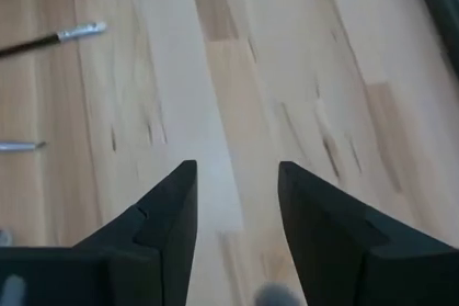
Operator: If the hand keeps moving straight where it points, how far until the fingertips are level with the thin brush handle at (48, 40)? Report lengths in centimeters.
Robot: 17.0 cm
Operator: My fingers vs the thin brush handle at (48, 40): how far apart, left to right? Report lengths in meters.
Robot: 0.127 m to the left
